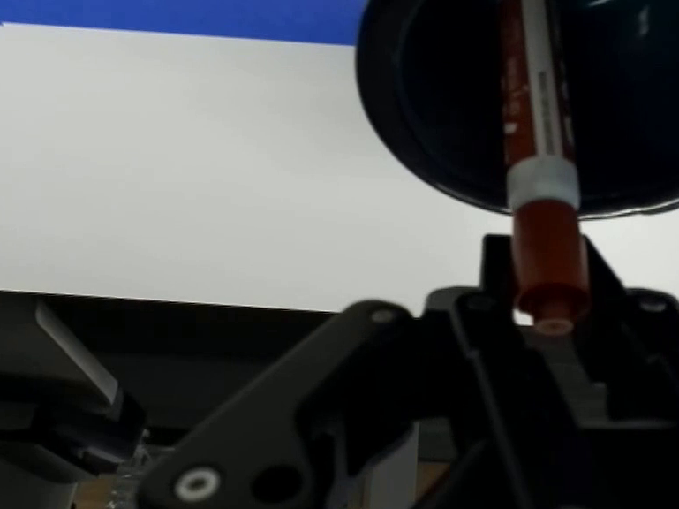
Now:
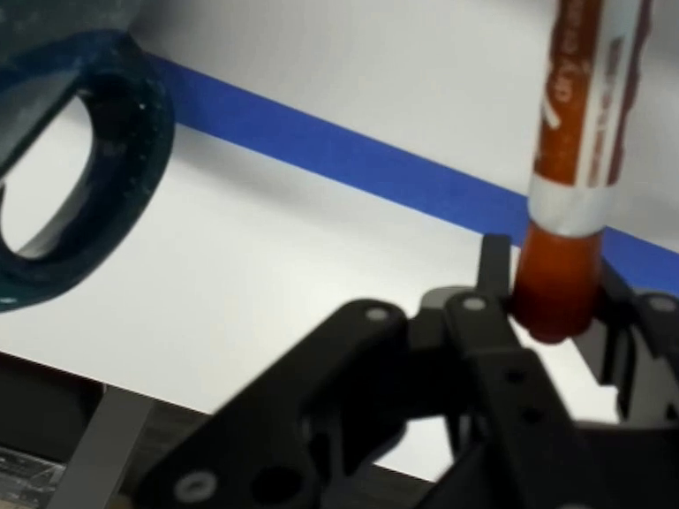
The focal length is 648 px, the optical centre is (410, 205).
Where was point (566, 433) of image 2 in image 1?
on the gripper
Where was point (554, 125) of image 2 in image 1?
moved
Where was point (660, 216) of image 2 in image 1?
out of view
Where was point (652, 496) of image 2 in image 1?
on the gripper
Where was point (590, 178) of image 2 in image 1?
moved
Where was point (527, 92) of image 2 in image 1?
out of view
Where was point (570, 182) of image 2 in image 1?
moved
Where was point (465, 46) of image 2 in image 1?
out of view
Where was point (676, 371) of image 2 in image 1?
on the gripper
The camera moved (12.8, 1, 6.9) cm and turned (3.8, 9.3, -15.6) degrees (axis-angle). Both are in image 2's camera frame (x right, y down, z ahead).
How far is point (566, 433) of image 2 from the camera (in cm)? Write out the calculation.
Match in image 1: it moves with the camera, so can't triangulate
Estimated depth ≈ 8.5 cm
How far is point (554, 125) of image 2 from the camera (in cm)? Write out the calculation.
Match in image 1: it moved, so can't triangulate
Estimated depth ≈ 12.8 cm
